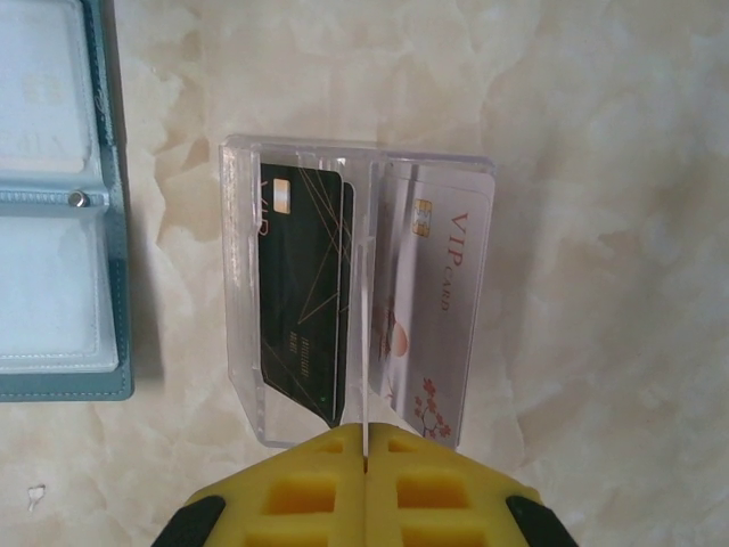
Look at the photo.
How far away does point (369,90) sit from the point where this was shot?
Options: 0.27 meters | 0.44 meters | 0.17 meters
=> 0.17 meters
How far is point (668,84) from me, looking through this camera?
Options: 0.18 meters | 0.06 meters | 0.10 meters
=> 0.18 meters
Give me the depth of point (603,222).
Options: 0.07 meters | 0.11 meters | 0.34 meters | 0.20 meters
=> 0.20 meters
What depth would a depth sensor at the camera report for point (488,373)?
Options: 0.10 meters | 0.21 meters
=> 0.21 meters
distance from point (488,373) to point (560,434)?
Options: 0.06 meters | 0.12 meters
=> 0.06 meters
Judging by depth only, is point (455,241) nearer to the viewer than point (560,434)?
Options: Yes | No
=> Yes
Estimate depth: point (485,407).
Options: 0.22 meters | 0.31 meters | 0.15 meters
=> 0.22 meters
